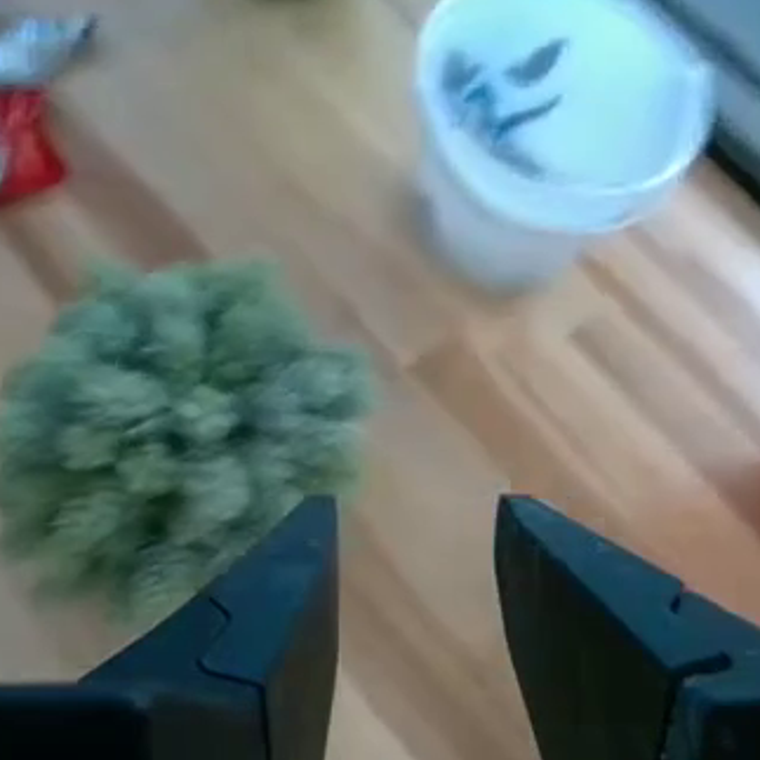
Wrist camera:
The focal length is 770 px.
When the plant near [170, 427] and the red packet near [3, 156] are compared, the object closer to the robot's fingertips is the plant.
Compared with the plant, the white cup is, in distance from the camera, farther.
To line up with the gripper, the white cup must be moved to the left in this image.
Along the image's vertical axis, the white cup is displaced from the plant in this direction: up.
